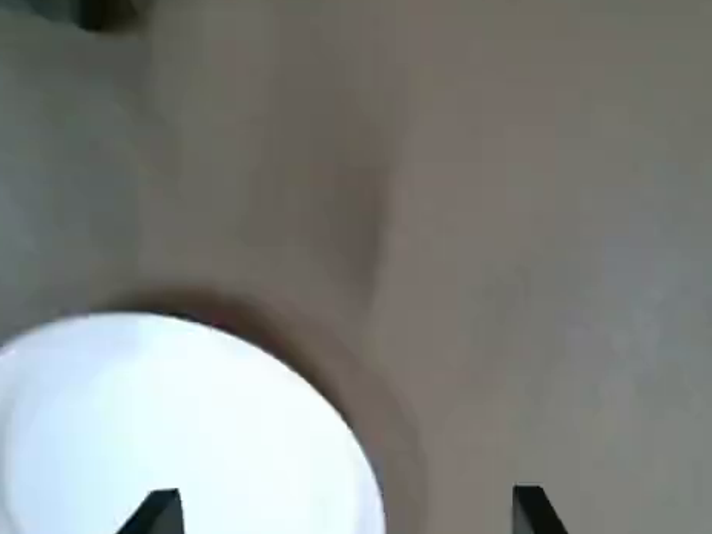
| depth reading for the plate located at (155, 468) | 10.0 in. |
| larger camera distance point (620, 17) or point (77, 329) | Point (77, 329). |
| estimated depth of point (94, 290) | 9.3 in. |
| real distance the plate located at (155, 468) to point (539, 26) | 9.0 in. |
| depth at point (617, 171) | 8.2 in. |
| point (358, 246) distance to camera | 8.8 in. |
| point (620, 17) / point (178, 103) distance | 6.1 in. |
